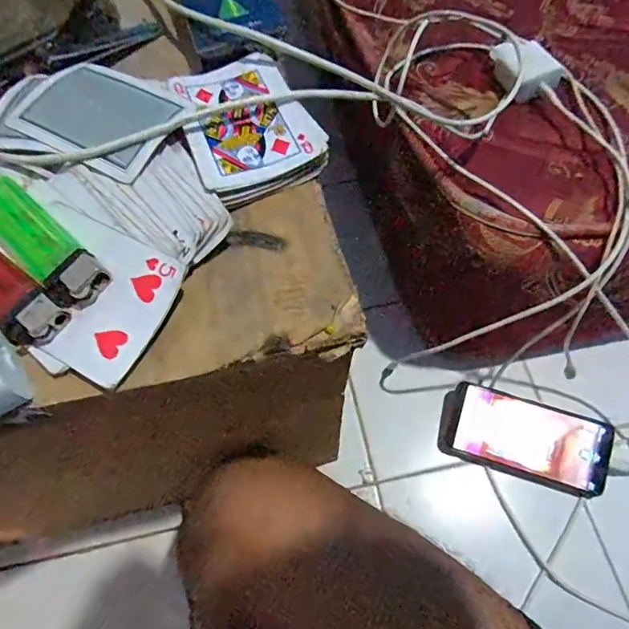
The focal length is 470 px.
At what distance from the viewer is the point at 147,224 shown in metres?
0.225

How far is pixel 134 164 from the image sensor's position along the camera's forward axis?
0.238 meters

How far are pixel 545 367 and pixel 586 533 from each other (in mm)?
174

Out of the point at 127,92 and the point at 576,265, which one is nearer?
the point at 127,92

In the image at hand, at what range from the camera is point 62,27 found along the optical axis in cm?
27.2

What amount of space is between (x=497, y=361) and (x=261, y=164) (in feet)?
1.328

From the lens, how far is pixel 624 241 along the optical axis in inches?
14.79

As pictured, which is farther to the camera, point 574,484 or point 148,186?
point 574,484

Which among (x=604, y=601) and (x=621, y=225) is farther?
(x=604, y=601)

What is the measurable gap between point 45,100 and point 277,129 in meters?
0.129

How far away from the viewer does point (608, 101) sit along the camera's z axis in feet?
1.486

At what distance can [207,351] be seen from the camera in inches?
8.20

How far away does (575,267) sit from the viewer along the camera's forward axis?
379mm

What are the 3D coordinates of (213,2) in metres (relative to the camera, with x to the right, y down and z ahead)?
(-0.062, -0.192, 0.292)

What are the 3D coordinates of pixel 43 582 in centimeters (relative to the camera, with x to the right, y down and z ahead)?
(-26.7, 26.3, 46.7)

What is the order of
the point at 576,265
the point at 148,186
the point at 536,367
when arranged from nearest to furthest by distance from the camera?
1. the point at 148,186
2. the point at 576,265
3. the point at 536,367

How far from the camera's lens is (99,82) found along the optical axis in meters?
0.262

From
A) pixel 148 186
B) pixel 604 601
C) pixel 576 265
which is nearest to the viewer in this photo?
pixel 148 186

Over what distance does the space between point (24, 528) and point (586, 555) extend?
0.551 metres

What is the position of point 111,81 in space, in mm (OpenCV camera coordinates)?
(-112, -129, 262)

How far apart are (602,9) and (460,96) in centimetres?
21.1

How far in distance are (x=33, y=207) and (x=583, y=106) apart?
1.498ft

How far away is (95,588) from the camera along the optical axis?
47.3cm
